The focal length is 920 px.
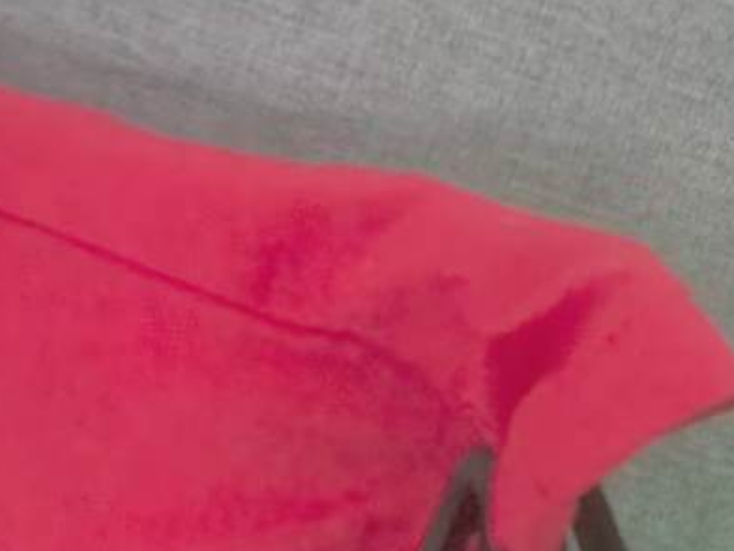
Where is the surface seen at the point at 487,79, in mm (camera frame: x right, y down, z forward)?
(21, -33, 159)

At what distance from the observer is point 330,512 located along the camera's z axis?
0.462 ft

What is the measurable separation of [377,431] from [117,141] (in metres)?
0.061

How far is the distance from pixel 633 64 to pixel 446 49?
0.106 feet

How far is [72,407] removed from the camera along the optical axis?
0.153 meters

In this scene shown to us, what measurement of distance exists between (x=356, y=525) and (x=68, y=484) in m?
0.047

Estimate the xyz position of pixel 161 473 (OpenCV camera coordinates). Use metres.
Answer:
(-0.031, 0.031, 0.148)

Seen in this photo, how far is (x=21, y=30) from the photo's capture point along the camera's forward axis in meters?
0.174

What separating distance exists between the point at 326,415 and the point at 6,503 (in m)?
0.053

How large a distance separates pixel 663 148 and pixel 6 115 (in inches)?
4.21

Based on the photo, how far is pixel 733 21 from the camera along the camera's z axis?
0.508 ft

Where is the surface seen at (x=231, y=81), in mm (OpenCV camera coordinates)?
(-23, -33, 166)

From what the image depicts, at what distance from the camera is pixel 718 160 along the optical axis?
150mm

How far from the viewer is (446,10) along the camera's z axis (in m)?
0.162

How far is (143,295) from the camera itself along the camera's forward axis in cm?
15.3

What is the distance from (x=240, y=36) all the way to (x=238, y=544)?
0.086m

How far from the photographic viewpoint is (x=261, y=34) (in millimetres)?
167

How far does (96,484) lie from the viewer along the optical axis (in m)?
0.150
